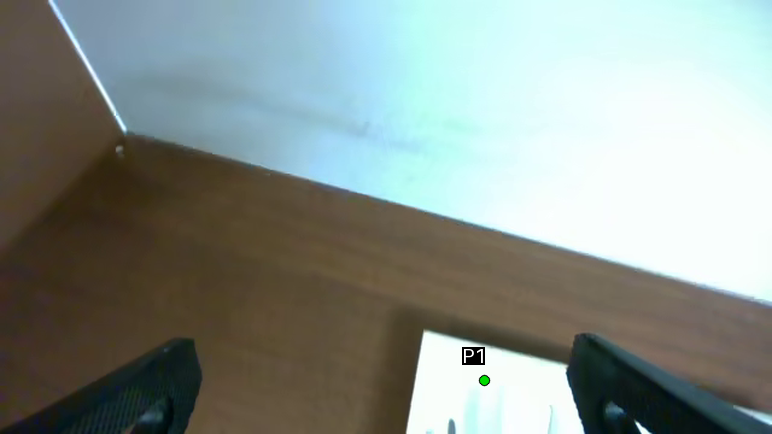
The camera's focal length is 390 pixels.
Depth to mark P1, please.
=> It's roughly 0.446 m from the lens.
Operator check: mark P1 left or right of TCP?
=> It's right for mark P1.
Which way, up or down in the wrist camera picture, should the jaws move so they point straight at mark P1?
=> Should be down.
